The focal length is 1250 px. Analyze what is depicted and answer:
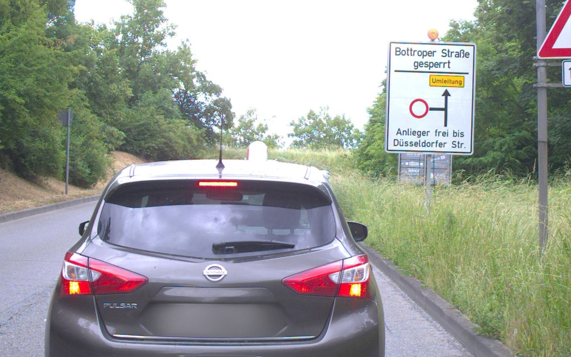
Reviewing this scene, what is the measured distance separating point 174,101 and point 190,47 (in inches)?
213

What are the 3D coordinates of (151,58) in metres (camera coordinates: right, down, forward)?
(-8.24, -7.27, 76.57)

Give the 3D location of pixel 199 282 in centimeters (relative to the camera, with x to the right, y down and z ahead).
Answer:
(-42, 50, 605)

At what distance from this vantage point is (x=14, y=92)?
33.7 metres

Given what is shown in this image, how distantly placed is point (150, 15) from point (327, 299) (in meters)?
73.8

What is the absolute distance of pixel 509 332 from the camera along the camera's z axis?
9757 millimetres

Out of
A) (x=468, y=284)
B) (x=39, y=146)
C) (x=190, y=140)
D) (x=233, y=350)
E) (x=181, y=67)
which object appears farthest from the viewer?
(x=181, y=67)

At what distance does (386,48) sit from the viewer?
74.0 feet

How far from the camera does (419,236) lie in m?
17.1

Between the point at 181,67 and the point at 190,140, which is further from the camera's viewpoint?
the point at 181,67

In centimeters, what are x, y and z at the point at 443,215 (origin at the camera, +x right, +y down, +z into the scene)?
(207, 48, 1635)

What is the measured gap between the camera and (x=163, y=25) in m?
79.0

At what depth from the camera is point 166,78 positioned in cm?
7611

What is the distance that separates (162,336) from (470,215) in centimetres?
1046

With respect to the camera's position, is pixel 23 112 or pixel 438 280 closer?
pixel 438 280

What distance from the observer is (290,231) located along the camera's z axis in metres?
6.27

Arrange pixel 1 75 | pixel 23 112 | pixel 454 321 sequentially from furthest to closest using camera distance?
pixel 23 112
pixel 1 75
pixel 454 321

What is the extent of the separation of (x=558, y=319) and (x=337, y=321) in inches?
110

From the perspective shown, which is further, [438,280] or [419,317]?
[438,280]

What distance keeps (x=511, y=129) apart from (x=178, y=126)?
128 feet

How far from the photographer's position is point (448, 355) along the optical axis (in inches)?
400

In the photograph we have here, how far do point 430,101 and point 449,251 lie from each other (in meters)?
8.83

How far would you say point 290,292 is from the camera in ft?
19.7
